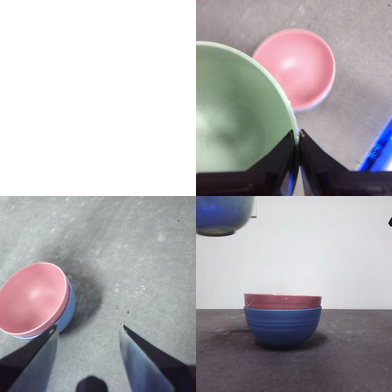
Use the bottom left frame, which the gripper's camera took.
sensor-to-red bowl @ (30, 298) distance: 41.0 centimeters
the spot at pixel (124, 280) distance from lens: 39.1 centimeters
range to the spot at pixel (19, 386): 7.1 centimeters
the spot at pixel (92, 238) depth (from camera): 48.6 centimeters
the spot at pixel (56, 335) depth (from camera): 11.7 centimeters
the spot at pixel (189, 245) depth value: 37.9 centimeters
